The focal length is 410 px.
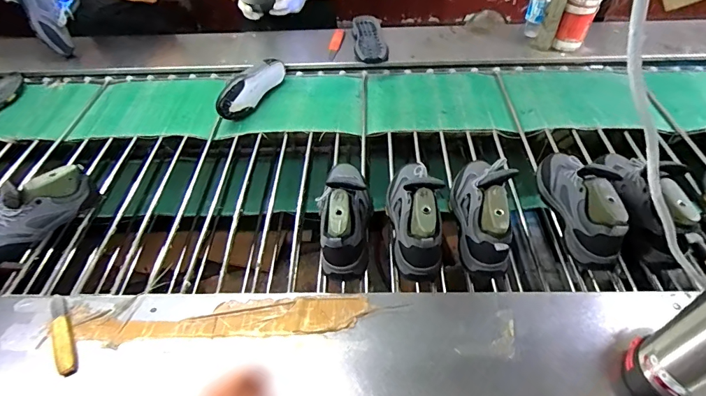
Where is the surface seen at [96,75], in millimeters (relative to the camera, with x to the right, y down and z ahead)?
(-764, -365, 1206)

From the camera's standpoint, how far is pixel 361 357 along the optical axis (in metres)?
0.657

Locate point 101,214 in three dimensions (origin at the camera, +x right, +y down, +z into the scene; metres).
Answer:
(-0.781, 0.052, 1.253)

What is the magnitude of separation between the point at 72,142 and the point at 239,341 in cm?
77.9

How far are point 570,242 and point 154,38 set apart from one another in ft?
4.591

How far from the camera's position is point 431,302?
2.365ft

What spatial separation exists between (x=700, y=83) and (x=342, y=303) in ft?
4.216

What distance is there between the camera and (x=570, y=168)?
86.3 centimetres

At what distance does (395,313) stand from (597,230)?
15.83 inches

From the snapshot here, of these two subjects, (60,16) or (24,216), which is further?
(60,16)

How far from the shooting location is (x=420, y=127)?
1107 millimetres

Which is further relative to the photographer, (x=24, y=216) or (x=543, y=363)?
(x=24, y=216)

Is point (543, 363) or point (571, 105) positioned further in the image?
point (571, 105)

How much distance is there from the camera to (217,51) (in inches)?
55.25

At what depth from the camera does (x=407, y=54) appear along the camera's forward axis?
1.293m

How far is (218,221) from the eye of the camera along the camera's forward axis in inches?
51.43

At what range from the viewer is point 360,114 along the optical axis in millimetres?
1145

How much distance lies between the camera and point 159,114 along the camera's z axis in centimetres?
111.2

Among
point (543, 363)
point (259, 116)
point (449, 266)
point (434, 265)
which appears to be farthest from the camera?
point (449, 266)

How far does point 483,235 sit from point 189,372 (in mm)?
553

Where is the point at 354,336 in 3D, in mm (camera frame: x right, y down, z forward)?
(2, 233, 677)

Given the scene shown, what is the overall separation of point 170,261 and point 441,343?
88.5 centimetres

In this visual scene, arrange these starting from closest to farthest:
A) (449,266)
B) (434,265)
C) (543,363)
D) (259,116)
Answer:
(543,363)
(434,265)
(259,116)
(449,266)
